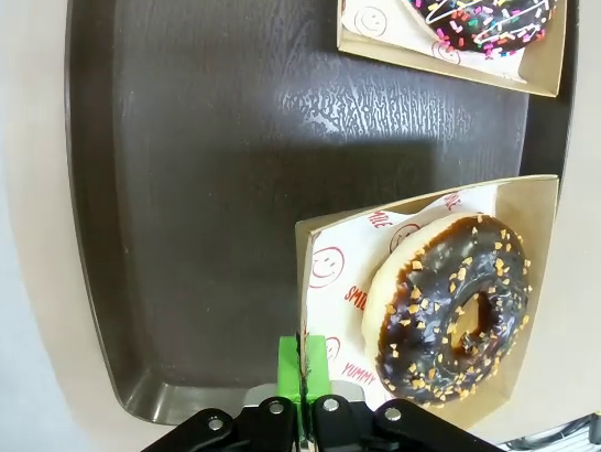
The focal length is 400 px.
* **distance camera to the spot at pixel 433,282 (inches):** 6
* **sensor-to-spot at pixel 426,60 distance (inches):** 8
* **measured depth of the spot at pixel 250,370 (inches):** 11
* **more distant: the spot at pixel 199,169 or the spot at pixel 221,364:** spot at pixel 221,364
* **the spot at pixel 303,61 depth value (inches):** 8
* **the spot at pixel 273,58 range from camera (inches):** 8
